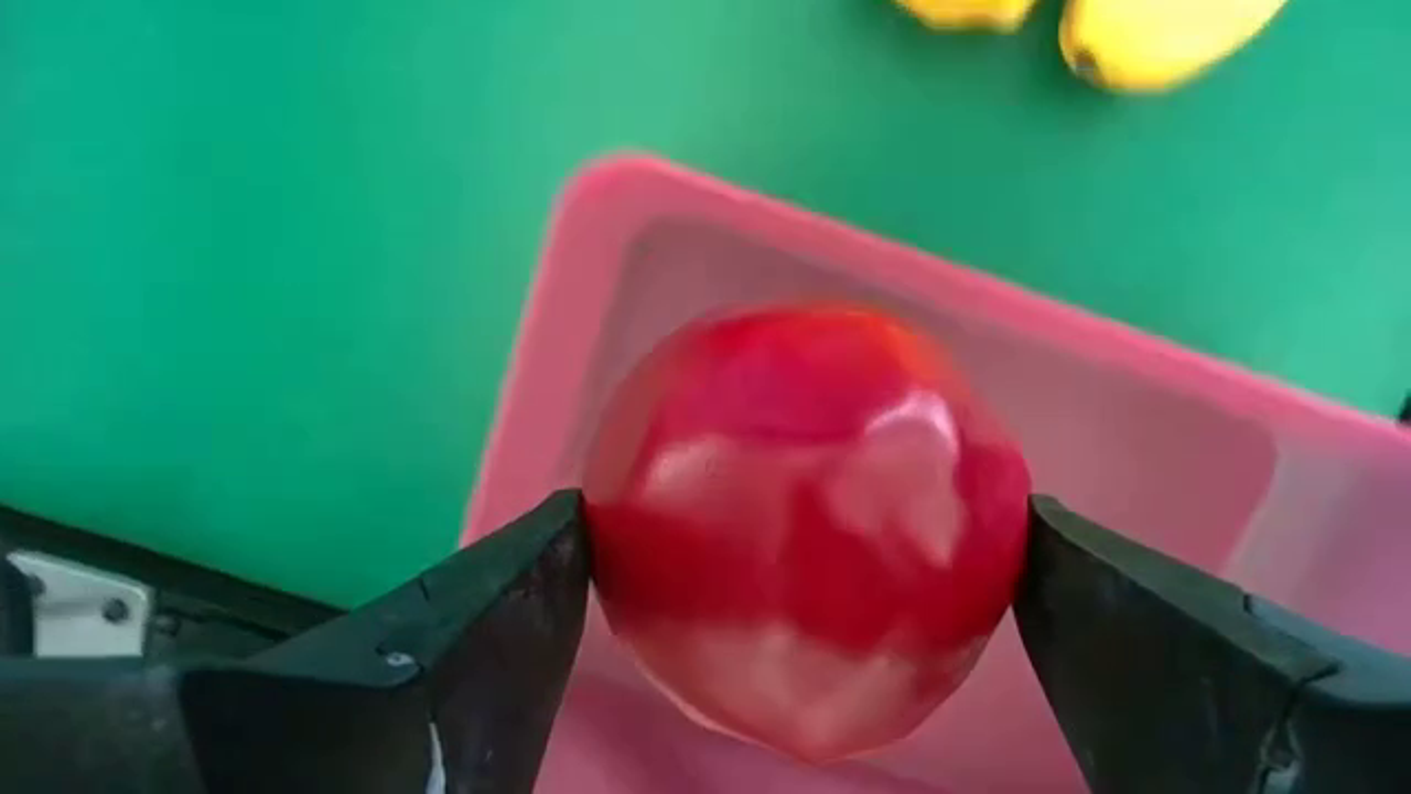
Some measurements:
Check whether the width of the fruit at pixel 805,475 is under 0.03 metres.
no
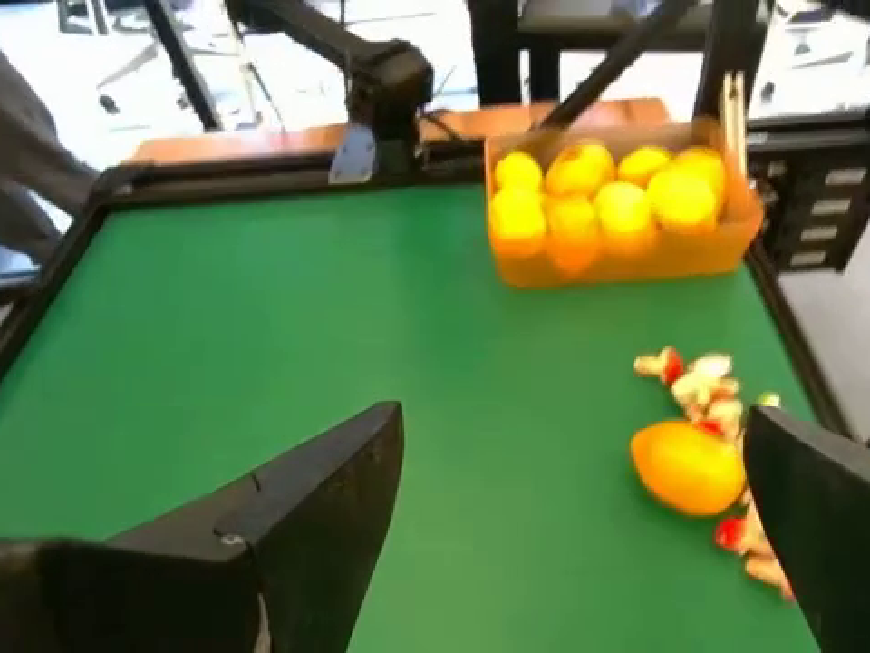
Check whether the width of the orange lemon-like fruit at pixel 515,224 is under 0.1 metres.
yes
